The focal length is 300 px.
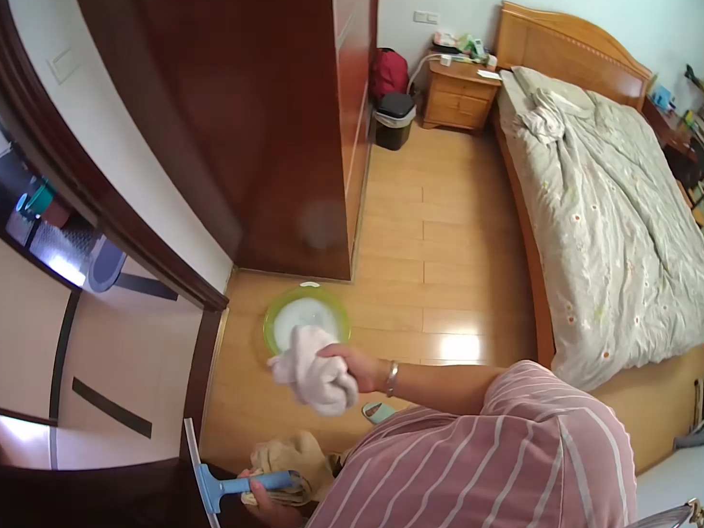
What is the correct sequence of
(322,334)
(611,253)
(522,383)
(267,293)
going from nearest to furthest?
(522,383), (322,334), (611,253), (267,293)

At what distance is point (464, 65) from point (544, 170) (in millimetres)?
952

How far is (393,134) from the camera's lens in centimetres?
171.8

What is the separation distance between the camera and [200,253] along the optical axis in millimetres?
1031

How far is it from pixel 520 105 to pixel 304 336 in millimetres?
1691

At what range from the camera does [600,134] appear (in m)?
1.157

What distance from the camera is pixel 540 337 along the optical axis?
1.011 meters

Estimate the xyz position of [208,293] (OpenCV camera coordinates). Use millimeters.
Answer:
(-613, 130, 1159)

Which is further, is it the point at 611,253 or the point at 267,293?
the point at 267,293

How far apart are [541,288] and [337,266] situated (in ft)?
2.948

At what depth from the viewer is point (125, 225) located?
676 millimetres

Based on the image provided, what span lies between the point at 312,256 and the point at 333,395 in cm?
94.8

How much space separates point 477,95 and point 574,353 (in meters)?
1.571

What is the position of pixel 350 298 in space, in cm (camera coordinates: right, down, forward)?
(-0.8, 15.0, 130.0)

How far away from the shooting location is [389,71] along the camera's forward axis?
170.3 centimetres

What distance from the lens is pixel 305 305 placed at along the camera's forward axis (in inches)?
49.55

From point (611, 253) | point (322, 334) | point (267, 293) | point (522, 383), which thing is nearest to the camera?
point (522, 383)

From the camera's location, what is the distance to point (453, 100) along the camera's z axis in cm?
161.1

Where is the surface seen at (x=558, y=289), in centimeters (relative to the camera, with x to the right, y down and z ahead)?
(77.7, 10.5, 92.1)

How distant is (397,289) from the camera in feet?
4.422

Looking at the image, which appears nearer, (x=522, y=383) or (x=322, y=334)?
(x=522, y=383)

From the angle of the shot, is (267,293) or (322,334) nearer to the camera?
(322,334)

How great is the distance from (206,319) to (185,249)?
0.518m
